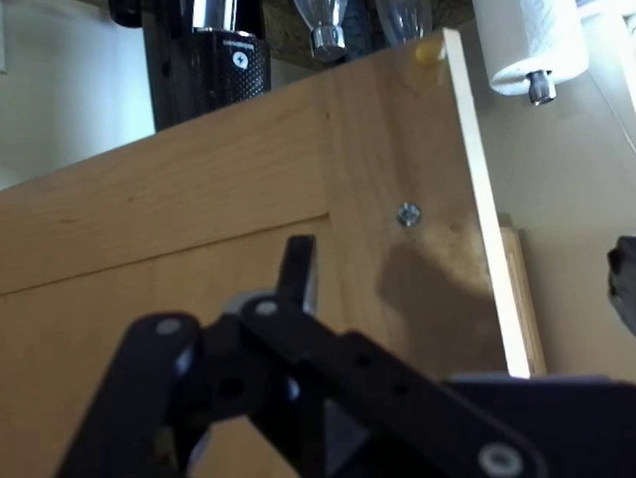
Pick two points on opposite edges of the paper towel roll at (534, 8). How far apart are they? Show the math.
Actual size ≈ 13.9 cm
Endpoints: (476, 20), (574, 0)
Size in the image = √((574 - 476)² + (20 - 0)²) = 100 px
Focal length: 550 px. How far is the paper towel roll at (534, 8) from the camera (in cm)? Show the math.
Distance = focal length · actual size / size in the image = 550 · 13.9 / 100 = 76.5 cm
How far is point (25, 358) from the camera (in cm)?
26.1
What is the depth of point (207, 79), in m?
0.587
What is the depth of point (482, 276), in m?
0.172
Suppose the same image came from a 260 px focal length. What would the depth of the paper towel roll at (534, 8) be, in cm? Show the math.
Distance = focal length · actual size / size in the image = 260 · 13.9 / 100 = 36.1 cm
